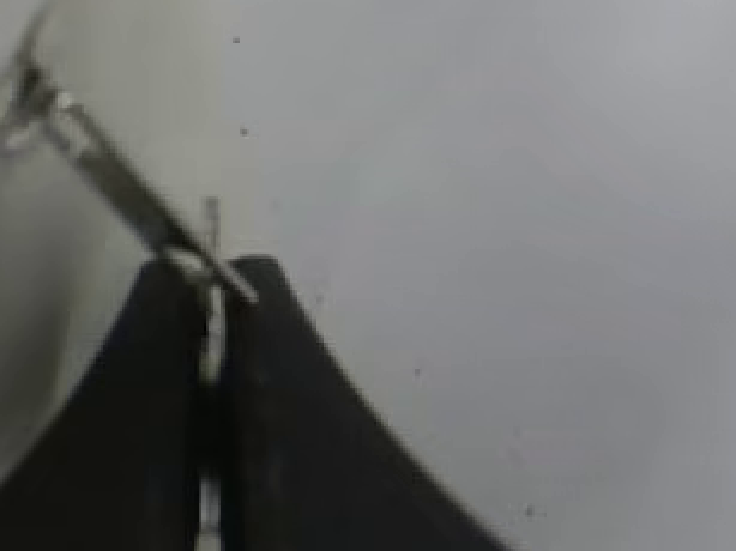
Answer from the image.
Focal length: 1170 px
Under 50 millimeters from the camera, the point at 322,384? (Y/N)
N.

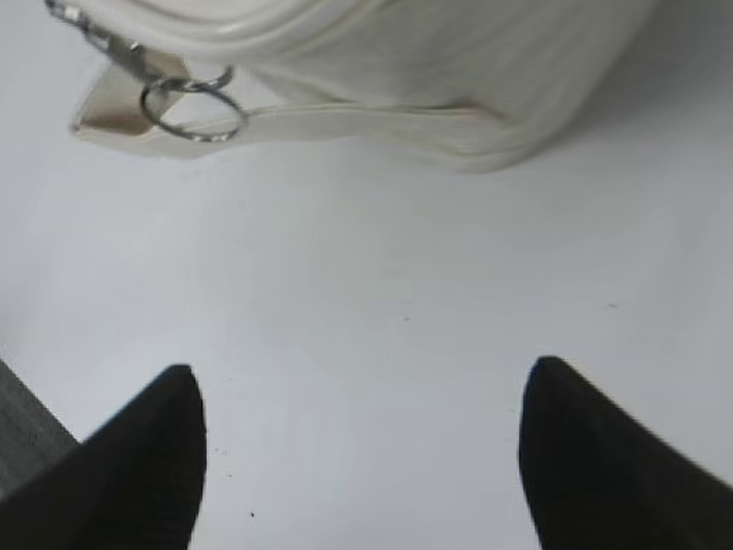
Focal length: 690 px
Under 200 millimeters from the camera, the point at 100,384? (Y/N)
N.

